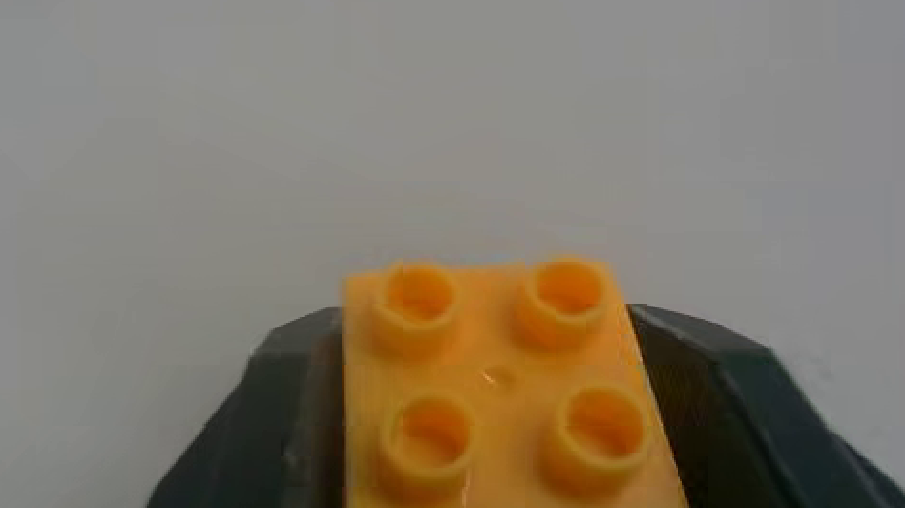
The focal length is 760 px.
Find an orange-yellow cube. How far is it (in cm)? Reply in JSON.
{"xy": [514, 493], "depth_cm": 7.1}
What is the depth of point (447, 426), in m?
0.07
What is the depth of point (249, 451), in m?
0.07
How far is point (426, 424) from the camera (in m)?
0.07
